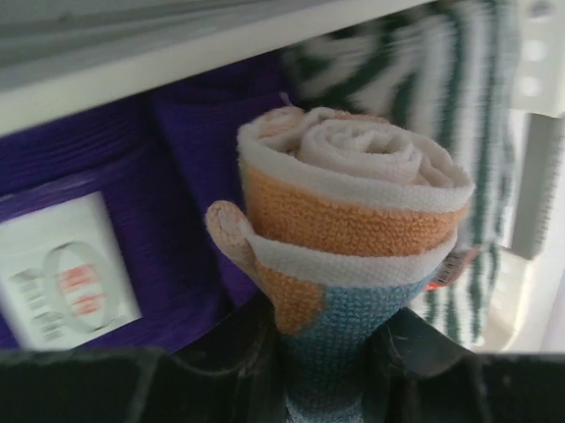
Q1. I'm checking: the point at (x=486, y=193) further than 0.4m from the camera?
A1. no

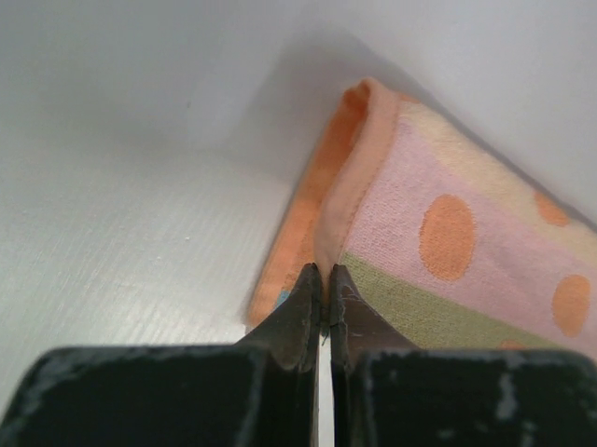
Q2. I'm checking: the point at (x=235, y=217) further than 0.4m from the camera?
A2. no

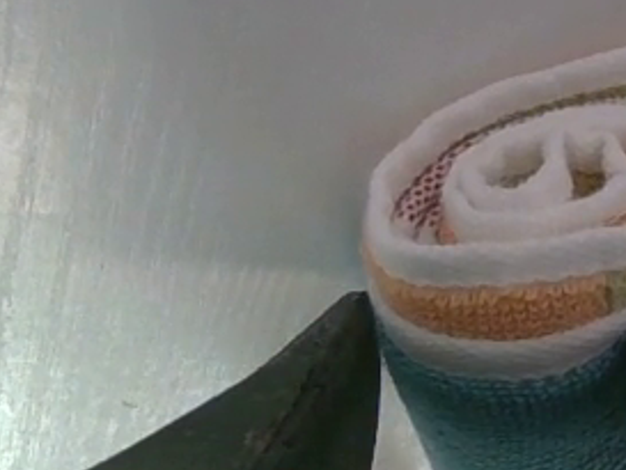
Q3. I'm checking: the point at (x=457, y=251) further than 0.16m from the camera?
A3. no

